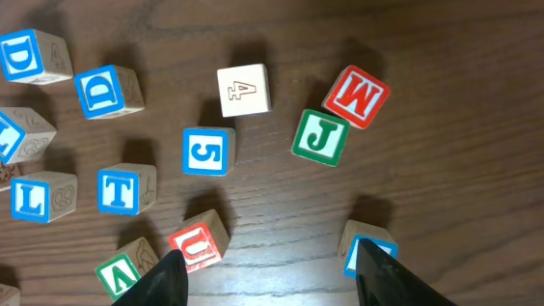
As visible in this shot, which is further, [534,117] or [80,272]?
[80,272]

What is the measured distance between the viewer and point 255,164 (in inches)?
9.23

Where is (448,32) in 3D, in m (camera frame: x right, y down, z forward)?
(0.119, -0.082, 0.215)

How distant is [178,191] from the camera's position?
0.790ft

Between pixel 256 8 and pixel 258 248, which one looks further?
pixel 258 248

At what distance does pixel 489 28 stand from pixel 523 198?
4.76 inches

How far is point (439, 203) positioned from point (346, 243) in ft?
0.247

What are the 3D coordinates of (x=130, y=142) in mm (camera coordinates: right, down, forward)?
(-109, -8, 238)

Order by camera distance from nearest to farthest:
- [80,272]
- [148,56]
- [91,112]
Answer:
[91,112] < [148,56] < [80,272]

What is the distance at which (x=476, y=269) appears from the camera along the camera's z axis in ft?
0.769

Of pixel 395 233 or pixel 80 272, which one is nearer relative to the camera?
pixel 395 233

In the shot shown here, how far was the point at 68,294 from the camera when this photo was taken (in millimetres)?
259

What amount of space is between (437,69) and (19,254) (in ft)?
1.185

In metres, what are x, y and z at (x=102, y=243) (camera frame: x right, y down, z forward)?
(-0.139, 0.075, 0.251)

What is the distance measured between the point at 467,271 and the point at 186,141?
8.87 inches

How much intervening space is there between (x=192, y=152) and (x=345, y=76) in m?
0.108

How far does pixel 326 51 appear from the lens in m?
0.221

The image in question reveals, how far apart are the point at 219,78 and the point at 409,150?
5.58 inches

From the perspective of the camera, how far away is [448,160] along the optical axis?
0.226 m

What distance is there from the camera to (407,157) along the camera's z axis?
8.94 inches

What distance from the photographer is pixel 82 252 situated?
253mm

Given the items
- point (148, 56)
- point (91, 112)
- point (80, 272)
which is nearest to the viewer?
point (91, 112)

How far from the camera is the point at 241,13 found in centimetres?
22.1
